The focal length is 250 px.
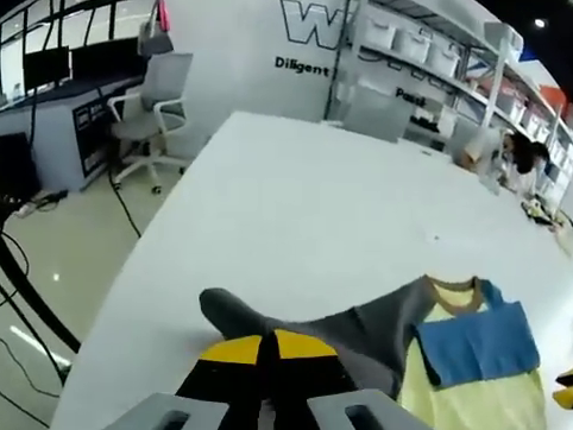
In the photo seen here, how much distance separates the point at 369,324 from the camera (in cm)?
24.0

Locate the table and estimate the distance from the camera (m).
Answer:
(321, 197), 0.446 m

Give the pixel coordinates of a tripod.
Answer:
[33,291]

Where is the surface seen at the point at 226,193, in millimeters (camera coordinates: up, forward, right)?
(36, 400, -97)

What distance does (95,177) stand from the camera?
5.030 ft

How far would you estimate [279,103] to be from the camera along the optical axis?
2.332 meters

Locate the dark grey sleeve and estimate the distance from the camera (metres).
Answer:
(345,334), 0.232 metres

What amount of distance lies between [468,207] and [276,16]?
90.41 inches

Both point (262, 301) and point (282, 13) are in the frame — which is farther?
point (282, 13)

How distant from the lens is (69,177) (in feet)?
4.242

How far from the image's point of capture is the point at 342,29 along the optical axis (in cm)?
190.4

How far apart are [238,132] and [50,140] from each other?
155.6cm

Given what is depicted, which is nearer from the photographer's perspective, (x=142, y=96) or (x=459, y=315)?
(x=459, y=315)

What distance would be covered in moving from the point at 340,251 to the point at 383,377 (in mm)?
181

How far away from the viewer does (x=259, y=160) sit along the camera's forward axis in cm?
52.4

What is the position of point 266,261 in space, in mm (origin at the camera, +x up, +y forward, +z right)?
(-56, 297, -23)

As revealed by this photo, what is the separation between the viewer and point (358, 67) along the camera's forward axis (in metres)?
2.145

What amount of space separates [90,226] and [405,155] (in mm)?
1682

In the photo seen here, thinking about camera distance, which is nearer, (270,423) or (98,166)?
(270,423)

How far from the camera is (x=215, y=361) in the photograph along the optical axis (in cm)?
7.7
